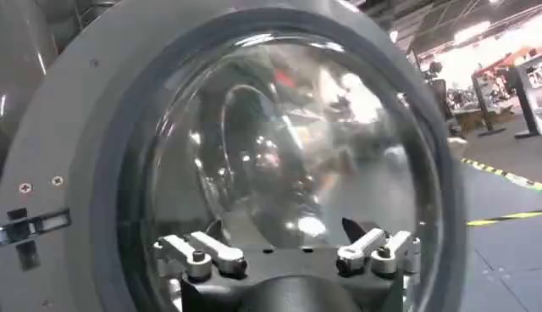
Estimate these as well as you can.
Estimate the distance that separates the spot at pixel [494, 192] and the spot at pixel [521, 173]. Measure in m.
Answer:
Around 0.450 meters
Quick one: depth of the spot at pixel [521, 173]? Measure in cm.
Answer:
Around 203.0 centimeters
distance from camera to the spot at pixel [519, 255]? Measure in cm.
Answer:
Around 106.4 centimeters
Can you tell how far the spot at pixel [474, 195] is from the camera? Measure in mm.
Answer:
Around 1884 millimeters
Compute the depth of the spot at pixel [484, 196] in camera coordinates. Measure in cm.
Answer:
Around 182.0 centimeters
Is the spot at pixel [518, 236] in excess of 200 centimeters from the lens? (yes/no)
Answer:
No
